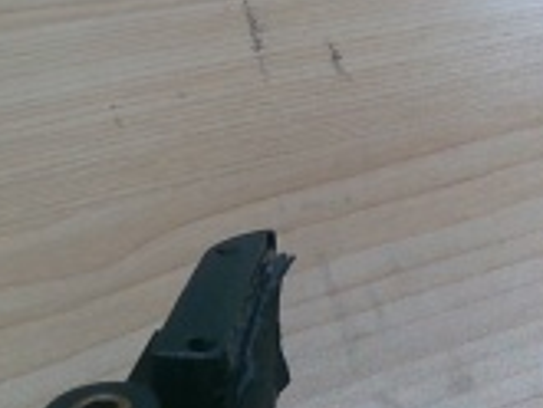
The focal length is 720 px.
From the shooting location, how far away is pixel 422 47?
0.207m

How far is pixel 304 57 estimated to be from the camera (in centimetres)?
20.9

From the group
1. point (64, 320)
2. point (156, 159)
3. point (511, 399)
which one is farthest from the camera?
point (156, 159)

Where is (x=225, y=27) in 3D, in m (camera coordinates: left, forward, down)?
(0.013, 0.219, -0.052)

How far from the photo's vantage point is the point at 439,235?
17.0 centimetres

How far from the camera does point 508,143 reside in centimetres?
18.4

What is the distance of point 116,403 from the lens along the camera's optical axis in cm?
6.9

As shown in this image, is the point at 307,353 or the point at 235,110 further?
the point at 235,110

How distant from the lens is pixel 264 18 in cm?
22.0

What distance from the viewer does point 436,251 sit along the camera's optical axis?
0.168 metres

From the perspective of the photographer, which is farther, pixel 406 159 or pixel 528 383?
pixel 406 159

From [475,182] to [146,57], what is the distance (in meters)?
0.102

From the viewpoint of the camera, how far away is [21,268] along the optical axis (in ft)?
0.582

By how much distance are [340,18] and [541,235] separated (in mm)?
92

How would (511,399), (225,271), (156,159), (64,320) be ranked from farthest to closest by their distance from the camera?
(156,159) → (64,320) → (511,399) → (225,271)

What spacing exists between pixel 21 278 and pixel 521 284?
118mm

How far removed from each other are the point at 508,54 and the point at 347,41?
4.7 centimetres

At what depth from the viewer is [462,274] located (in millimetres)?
164

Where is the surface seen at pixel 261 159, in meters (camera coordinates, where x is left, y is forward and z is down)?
(0.002, 0.189, -0.011)

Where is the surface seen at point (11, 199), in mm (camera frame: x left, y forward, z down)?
(66, 190, -1)

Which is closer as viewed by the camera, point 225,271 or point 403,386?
point 225,271

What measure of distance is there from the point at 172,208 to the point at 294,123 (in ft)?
0.133

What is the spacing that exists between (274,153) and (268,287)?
102mm
